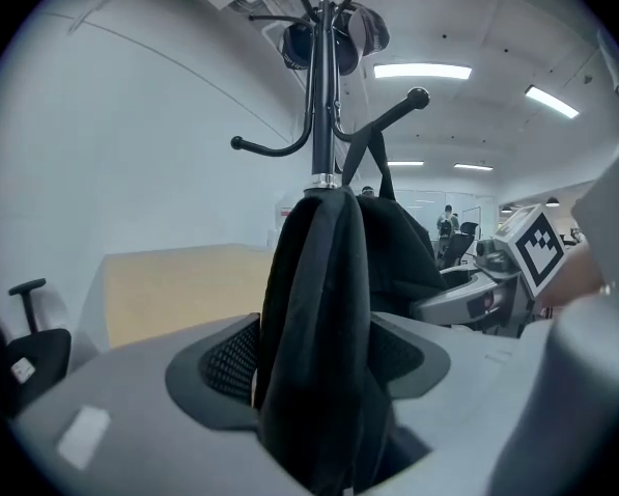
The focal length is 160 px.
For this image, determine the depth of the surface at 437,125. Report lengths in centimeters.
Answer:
Roughly 250 centimeters.
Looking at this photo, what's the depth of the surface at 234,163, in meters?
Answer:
Roughly 1.22 meters.
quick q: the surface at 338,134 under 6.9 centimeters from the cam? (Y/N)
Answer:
N.
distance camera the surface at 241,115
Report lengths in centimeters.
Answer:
Roughly 114 centimeters.
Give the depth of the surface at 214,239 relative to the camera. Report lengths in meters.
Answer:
Roughly 1.15 meters.
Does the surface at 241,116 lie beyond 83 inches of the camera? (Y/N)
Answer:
N.
